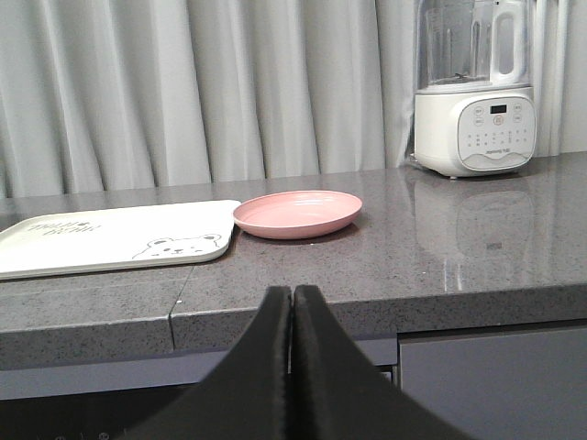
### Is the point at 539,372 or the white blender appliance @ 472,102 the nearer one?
the point at 539,372

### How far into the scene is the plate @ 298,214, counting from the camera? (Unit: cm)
72.9cm

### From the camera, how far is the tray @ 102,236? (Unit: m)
0.698m

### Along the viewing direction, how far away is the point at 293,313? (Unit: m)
0.100m

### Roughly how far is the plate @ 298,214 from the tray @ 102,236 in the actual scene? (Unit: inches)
12.0in

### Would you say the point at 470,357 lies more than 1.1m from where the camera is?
no

